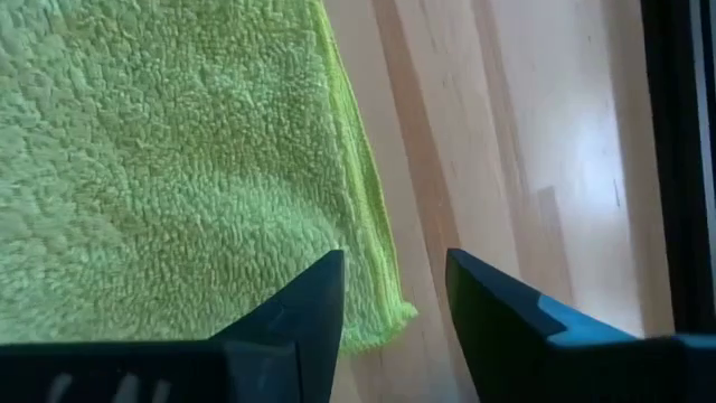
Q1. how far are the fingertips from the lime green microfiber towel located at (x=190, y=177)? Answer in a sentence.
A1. The Euclidean distance from the gripper fingertips to the lime green microfiber towel is 76 millimeters.

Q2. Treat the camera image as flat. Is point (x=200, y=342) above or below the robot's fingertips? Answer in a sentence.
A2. In the camera image, point (x=200, y=342) is below the robot's fingertips.

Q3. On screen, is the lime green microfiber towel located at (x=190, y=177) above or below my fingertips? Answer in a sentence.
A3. In the shot, the lime green microfiber towel located at (x=190, y=177) is above the fingertips.

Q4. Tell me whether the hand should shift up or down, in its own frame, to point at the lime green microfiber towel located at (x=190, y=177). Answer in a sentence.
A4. In the tool frame, the vertical direction toward the lime green microfiber towel located at (x=190, y=177) is up.

